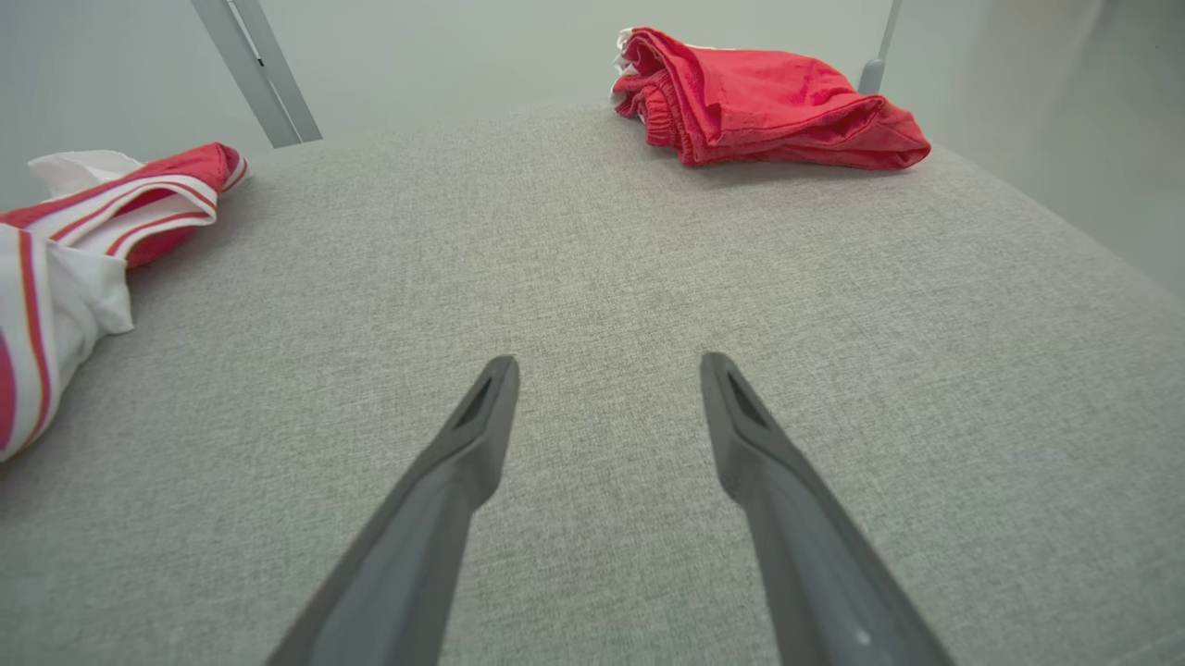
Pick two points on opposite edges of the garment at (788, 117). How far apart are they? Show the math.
Actual size ≈ 19.6 cm
Edge pixels: (614, 86), (927, 142)
Apparent size = √((927 - 614)² + (142 - 86)²) = 318 px
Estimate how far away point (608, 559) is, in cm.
13.5
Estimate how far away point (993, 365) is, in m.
0.17
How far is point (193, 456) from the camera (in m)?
0.16
